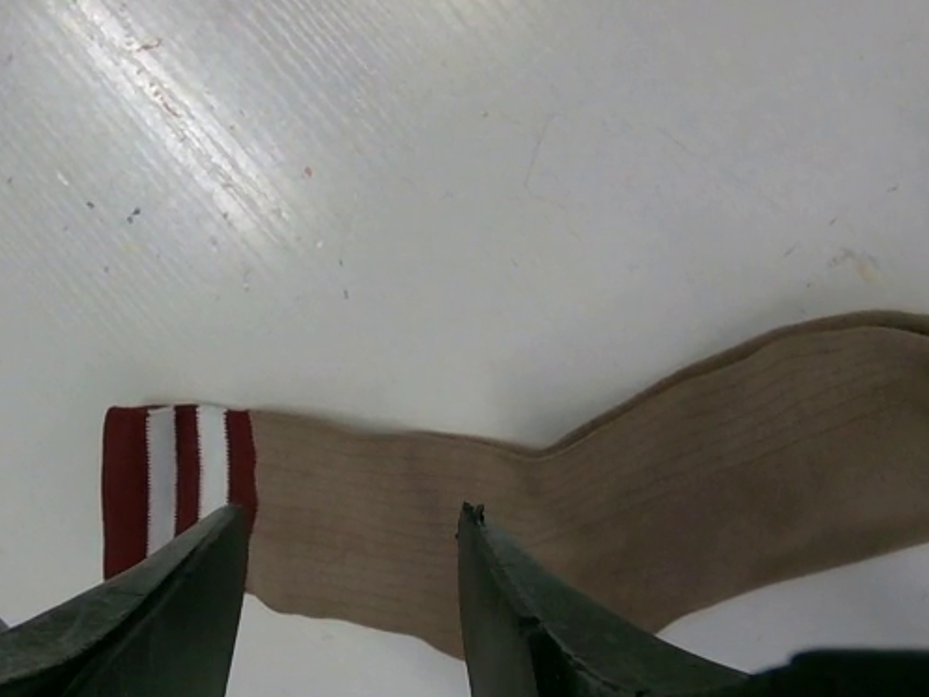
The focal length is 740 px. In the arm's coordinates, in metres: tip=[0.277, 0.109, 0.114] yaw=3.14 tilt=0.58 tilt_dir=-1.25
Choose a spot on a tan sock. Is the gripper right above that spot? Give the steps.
Tan sock: at (795, 455)
Going straight down, the gripper lands at: (427, 388)
Error right in the image ≈ 0.115 m
Error up in the image ≈ -0.014 m
Image right, in the arm's axes = (cos(yaw), sin(yaw)) = (cos(3.14), sin(3.14)) = (-1.000, 0.002)
Image up, in the arm's axes = (-sin(yaw), cos(yaw)) = (-0.002, -1.000)
Move = error right * image right + error up * image up = 0.115 * (-1.000, 0.002) + (-0.014) * (-0.002, -1.000) = (-0.115, 0.014) m
Target = tip + move = (0.277, 0.109) + (-0.115, 0.014) = (0.162, 0.123) m
Distance to move = sqrt((-0.115)^2 + 0.014^2) = 0.116 m
Lined up (within 0.02 m)? 0.116 >= 0.02, so no
